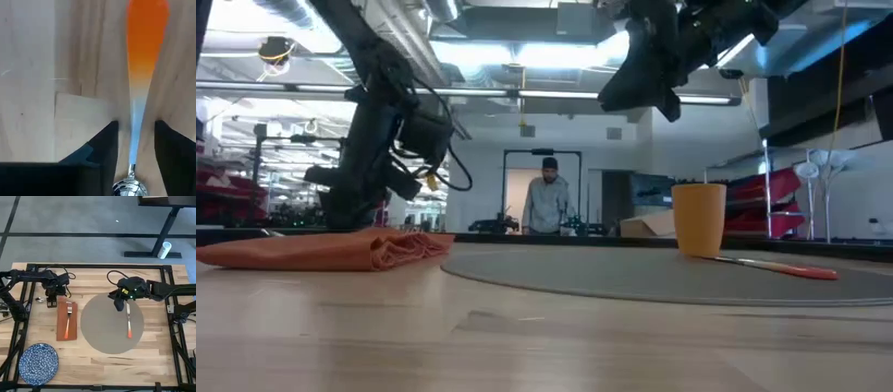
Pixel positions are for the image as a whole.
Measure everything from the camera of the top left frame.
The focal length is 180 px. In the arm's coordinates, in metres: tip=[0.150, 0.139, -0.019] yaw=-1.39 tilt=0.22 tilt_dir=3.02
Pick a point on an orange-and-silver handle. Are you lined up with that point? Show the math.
Orange-and-silver handle: pixel (139, 71)
Where the gripper would land: (137, 131)
Error right in the picture ≈ 0.000 m
Error up in the picture ≈ 0.044 m
Picture right, in the arm's axes = (cos(yaw), sin(yaw)) = (cos(-1.39), sin(-1.39)) = (0.180, -0.984)
Picture up, in the arm's axes = (-sin(yaw), cos(yaw)) = (0.984, 0.180)
Move = error right × picture right + error up × picture up = 0.000 × (0.180, -0.984) + 0.044 × (0.984, 0.180) = (0.043, 0.008) m
Target = tip + move = (0.150, 0.139) + (0.043, 0.008) = (0.193, 0.147) m
Distance to move = √(0.043² + 0.008²) = 0.044 m
Lined up (within 0.02 m)? 0.044 ≥ 0.02, so no
